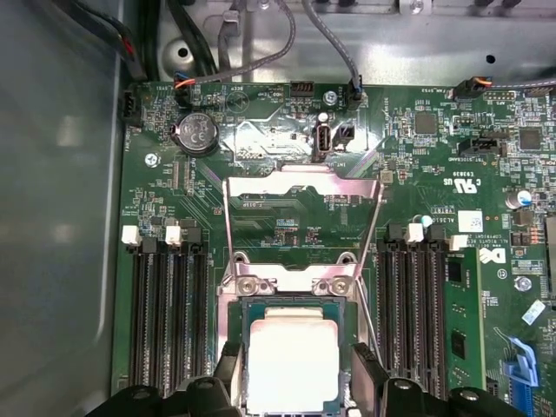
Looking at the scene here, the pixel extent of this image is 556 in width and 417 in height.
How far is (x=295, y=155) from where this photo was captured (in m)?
0.184

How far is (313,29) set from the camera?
0.673 feet

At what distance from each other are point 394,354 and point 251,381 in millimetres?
72

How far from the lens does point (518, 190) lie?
0.183 m

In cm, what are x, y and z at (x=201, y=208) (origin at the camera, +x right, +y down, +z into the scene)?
(-4.0, -0.2, 18.0)

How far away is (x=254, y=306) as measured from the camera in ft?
0.555

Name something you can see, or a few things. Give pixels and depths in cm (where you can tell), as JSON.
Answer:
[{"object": "case wall", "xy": [53, 217], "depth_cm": 12.9}, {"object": "coin battery", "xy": [193, 135], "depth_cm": 17.8}, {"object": "cpu cover", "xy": [300, 185]}]

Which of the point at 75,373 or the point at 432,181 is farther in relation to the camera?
the point at 432,181

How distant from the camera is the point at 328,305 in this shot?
171mm

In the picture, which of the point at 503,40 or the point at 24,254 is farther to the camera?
the point at 503,40

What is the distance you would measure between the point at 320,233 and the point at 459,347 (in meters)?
0.084

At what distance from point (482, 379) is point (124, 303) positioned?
0.549 ft

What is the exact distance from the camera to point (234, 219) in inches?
7.07

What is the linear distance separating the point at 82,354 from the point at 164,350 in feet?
0.119

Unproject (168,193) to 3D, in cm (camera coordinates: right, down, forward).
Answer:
(-5.8, -1.0, 18.0)

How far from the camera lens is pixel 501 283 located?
179mm

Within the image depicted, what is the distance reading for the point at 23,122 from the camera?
0.369 ft
